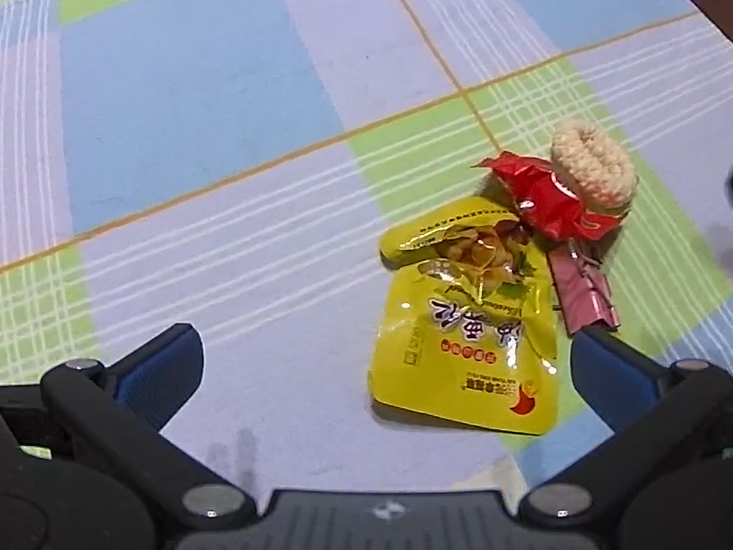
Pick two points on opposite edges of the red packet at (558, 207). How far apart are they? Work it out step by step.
True size ≈ 6.3 cm
Edges: (488, 158), (600, 237)
Apparent size = √((600 − 488)² + (237 − 158)²) = 137 px
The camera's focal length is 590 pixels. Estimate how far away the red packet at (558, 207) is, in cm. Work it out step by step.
Distance from the camera = focal length × true size ÷ apparent size = 590 × 6.3 ÷ 137 = 27.1 cm
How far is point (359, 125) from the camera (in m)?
0.31
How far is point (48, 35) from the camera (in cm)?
33.3
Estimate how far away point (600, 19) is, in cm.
37.2
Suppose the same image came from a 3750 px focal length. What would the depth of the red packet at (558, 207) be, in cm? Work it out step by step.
Distance from the camera = focal length × true size ÷ apparent size = 3750 × 6.3 ÷ 137 = 172.4 cm
